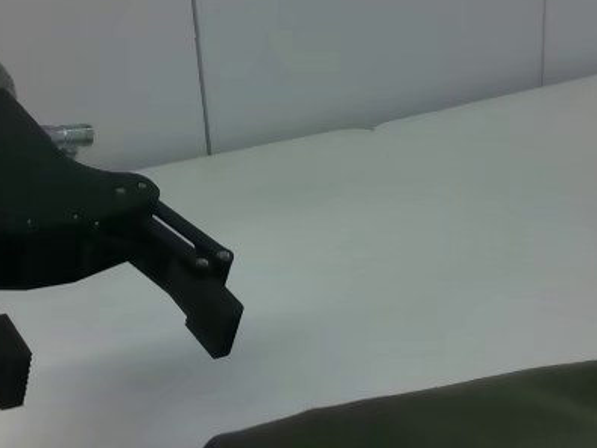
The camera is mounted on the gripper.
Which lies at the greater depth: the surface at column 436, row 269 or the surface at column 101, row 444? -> the surface at column 436, row 269
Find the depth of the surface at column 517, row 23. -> 38.9 inches
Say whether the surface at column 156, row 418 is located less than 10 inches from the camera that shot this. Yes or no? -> no
